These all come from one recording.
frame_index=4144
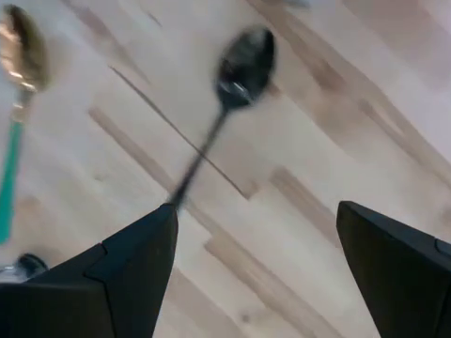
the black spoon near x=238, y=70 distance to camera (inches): 9
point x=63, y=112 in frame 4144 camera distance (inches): 11
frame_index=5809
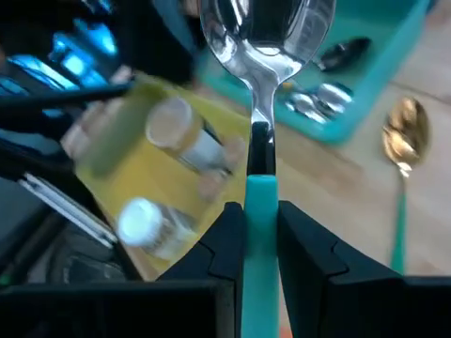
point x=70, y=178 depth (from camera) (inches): 19
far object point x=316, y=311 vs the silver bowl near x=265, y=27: silver bowl near x=265, y=27
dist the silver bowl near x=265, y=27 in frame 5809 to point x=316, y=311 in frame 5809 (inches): 3
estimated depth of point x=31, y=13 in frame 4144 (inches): 11
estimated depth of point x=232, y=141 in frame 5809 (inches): 13
